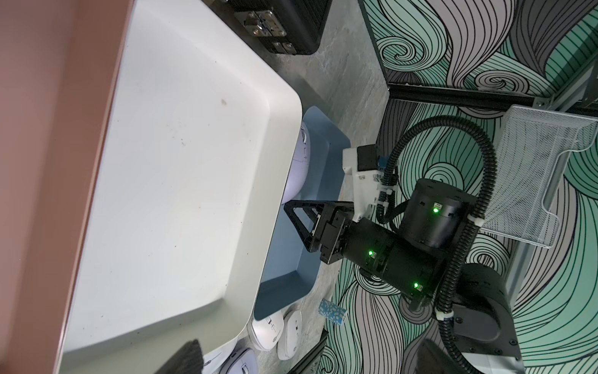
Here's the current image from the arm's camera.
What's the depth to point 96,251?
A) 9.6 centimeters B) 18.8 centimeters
B
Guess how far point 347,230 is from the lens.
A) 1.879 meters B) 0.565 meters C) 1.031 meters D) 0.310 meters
D
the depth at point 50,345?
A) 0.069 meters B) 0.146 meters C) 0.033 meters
B
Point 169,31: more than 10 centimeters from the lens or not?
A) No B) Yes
B
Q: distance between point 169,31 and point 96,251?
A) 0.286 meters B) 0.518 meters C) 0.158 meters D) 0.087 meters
C
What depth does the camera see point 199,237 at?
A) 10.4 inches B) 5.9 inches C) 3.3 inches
A
